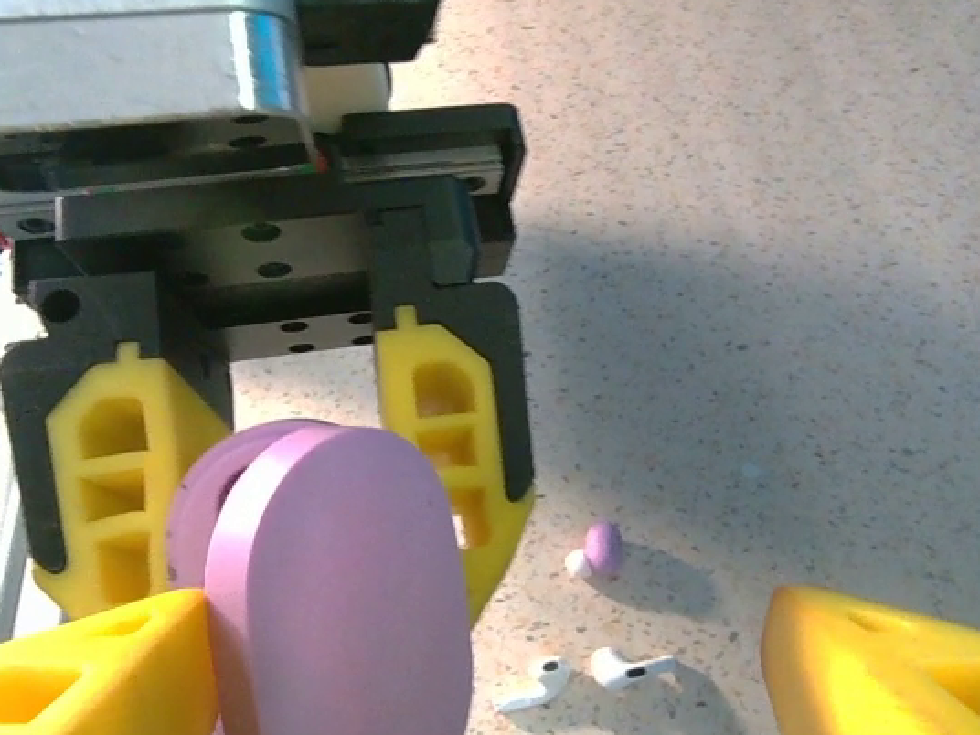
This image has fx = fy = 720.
Tell me the distance from the viewpoint to the purple earbud. Report lengths in cm. Leave out the unit. Don't guess: give "unknown" if it isn't shown. 29.4
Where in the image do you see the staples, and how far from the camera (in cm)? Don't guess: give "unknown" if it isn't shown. unknown
